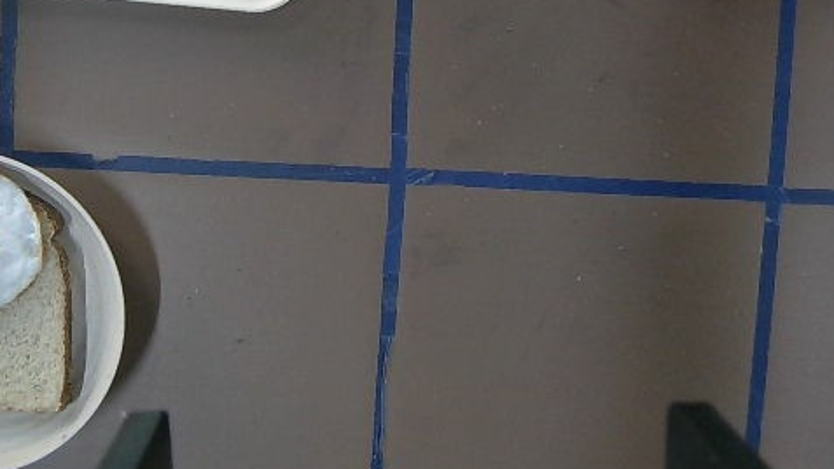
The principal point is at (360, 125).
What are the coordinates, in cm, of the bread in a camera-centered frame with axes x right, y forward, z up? (-22.0, 49.7, -14.3)
